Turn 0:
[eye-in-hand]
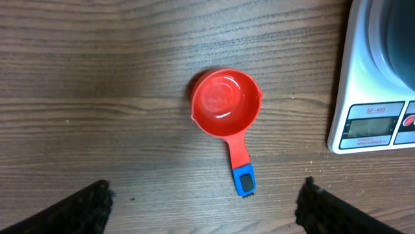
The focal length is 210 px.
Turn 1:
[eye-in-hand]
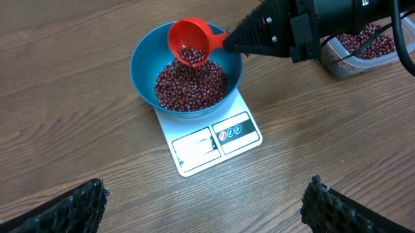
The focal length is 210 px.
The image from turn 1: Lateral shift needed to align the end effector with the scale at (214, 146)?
Right by 1.0cm
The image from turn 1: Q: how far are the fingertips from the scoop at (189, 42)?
24.4cm
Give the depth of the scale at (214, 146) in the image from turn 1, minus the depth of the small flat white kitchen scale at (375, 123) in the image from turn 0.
11.9cm
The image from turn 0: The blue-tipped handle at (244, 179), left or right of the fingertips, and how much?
Right by 4.0cm
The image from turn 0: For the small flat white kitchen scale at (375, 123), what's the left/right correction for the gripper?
Right by 18.8cm
